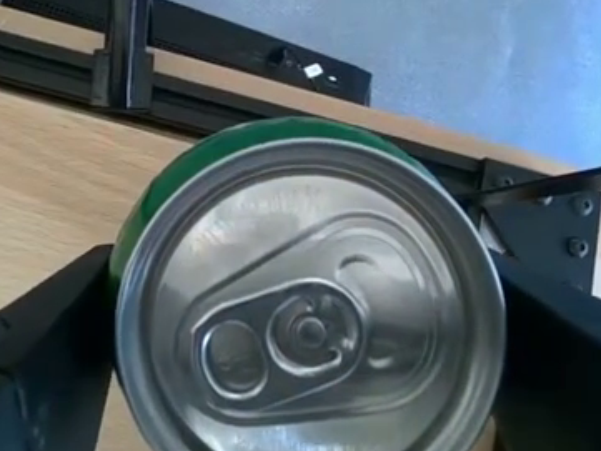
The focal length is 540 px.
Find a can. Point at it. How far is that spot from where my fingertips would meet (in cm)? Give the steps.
Where the fingertips would meet: at (287, 277), depth ≈ 10.9 cm
Can: at (310, 307), depth ≈ 7.9 cm
Ahead = object depth - fingertip depth = 7.9 - 10.9 = -3.0 cm
Right of the fingertips ≈ 0.0 cm
Down from the fingertips ≈ -0.1 cm
Total distance = √(ahead² + right² + down²) = √((-3.0)² + 0.0² + (-0.1)²) = 3.0 cm
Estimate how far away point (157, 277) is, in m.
0.079
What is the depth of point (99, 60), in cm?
22.0
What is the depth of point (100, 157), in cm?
19.7
